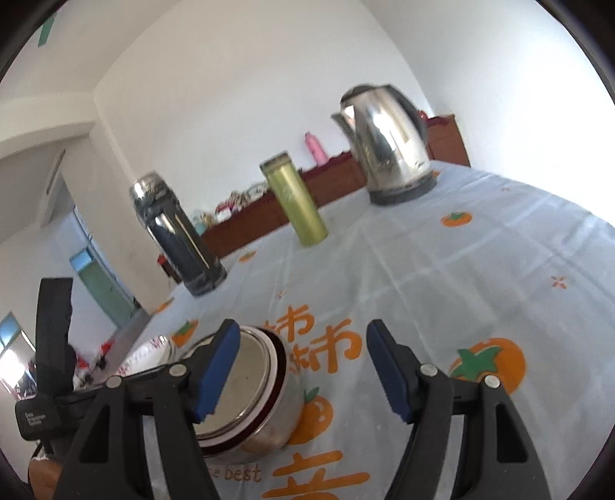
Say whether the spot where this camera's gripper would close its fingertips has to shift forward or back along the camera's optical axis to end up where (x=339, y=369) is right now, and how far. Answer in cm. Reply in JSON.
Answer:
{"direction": "forward", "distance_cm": 6.1}

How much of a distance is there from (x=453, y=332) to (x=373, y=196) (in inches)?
14.62

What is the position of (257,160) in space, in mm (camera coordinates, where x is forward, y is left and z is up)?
(2363, 464, 1121)

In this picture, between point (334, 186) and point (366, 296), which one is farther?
point (334, 186)

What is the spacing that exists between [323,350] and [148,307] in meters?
4.344

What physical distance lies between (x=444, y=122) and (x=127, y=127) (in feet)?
12.489

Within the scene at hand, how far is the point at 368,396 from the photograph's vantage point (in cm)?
15.4

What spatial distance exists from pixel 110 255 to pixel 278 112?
3.541 metres

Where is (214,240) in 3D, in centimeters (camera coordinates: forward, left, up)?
(238.4, 91.5, 24.6)

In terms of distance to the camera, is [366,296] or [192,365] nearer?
[192,365]

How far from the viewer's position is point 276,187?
42.7cm

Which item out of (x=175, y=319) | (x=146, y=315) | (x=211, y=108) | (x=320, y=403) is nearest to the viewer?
(x=320, y=403)

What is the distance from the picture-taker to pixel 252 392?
13.3cm

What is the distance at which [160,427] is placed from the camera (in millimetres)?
45

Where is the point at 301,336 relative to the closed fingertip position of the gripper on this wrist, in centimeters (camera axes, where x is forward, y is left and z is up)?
(12.6, -0.1, -4.5)

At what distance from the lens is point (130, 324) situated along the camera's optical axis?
4391mm

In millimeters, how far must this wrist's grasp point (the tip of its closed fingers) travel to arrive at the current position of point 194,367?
66

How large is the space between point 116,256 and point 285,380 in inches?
168.57

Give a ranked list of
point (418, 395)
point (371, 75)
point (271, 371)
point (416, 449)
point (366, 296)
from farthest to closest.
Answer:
point (371, 75) → point (366, 296) → point (271, 371) → point (418, 395) → point (416, 449)

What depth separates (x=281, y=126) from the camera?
7.153ft

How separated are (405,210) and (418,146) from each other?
0.143 metres

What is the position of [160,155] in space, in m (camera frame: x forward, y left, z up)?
(2.372, 1.770, 1.357)

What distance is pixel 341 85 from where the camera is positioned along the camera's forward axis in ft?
6.274

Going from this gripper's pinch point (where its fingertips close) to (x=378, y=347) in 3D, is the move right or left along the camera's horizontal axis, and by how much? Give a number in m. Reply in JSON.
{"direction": "right", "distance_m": 0.034}

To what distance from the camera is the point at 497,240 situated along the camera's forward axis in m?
0.200

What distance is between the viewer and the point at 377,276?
27.5cm
